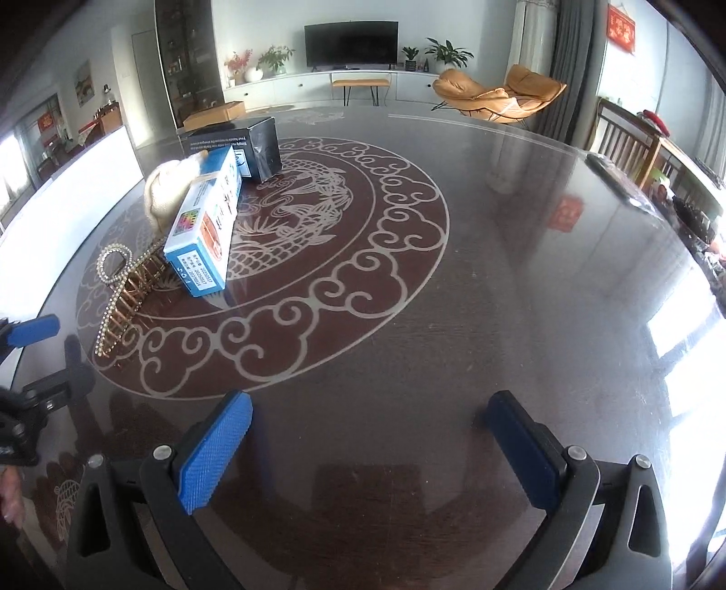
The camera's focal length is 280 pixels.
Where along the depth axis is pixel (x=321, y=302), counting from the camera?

Approximately 14.8 cm.

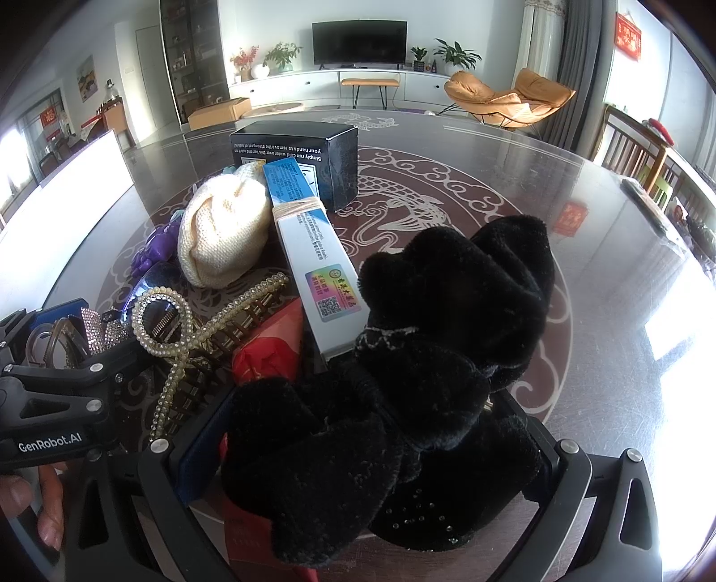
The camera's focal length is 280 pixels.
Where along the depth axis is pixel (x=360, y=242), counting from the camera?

Approximately 17.1 cm.

